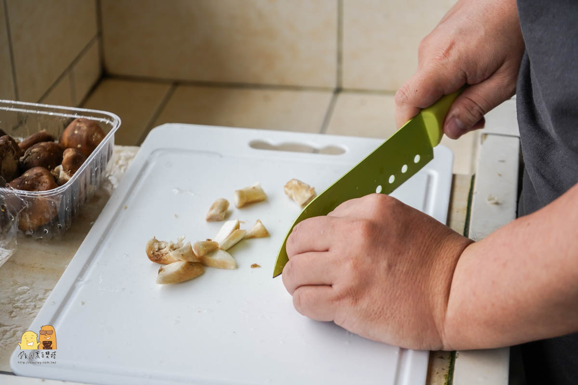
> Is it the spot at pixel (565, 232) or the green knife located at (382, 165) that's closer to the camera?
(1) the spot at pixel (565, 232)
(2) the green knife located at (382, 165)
(1)
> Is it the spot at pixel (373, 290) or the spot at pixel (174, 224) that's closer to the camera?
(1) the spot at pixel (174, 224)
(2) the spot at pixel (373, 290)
(2)
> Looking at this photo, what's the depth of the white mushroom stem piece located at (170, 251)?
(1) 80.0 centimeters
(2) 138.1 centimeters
(1)
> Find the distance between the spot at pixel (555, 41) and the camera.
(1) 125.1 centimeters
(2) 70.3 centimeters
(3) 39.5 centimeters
(2)
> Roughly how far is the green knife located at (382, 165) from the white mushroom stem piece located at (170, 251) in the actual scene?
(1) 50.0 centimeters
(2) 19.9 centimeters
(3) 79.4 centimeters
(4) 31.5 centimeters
(2)
